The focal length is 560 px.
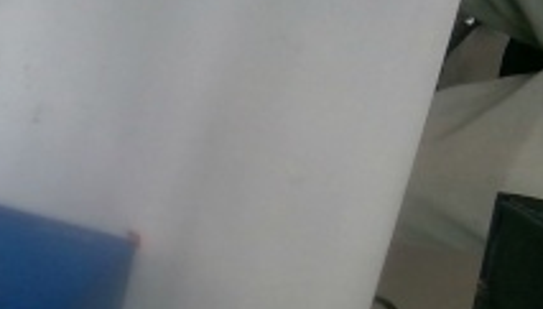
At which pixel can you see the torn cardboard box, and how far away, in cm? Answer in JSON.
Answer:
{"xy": [59, 282], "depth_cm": 21.8}

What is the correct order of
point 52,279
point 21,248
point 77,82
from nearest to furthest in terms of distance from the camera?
point 52,279 < point 21,248 < point 77,82

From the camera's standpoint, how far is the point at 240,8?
0.324m

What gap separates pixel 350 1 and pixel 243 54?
0.066 metres

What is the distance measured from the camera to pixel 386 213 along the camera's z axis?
0.332 m

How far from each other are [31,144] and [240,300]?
0.158 m

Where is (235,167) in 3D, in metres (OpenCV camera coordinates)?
(-0.022, 0.008, 0.326)

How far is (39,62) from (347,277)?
8.76 inches

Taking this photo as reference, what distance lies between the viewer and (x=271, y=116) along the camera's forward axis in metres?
0.327

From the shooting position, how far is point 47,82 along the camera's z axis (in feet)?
1.044

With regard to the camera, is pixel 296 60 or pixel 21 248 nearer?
pixel 21 248

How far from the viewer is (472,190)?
45.6 centimetres

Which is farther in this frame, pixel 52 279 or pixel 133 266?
pixel 133 266

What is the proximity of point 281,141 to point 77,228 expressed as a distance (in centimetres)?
13.0

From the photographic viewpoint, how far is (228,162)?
0.326 meters

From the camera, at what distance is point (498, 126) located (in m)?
0.470

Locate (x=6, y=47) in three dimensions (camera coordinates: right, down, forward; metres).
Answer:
(-0.159, -0.065, 0.316)

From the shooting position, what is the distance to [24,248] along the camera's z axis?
247 millimetres
